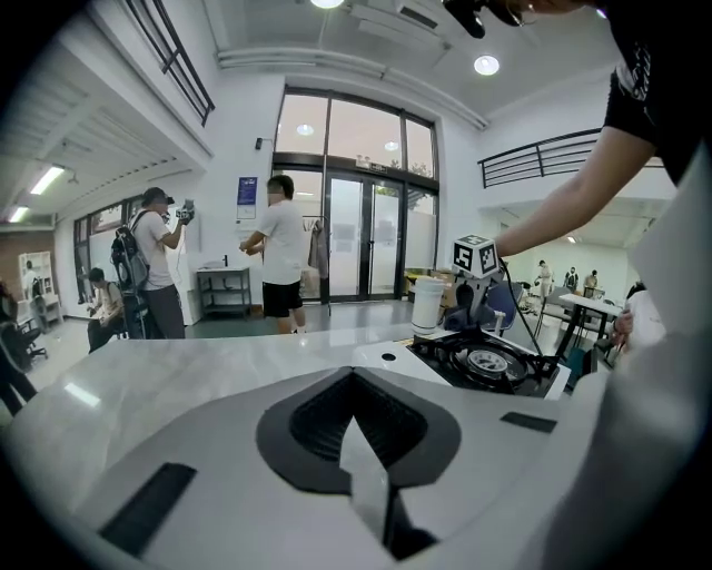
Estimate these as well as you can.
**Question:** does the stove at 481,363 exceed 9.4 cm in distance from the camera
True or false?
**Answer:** True

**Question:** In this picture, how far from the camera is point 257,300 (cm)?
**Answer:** I'd estimate 248.5 cm.

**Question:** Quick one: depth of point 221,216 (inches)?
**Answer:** It's roughly 82.1 in from the lens.

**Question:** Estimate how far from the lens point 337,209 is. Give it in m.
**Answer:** It's roughly 2.857 m from the lens.

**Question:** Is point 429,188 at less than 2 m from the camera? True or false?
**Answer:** False

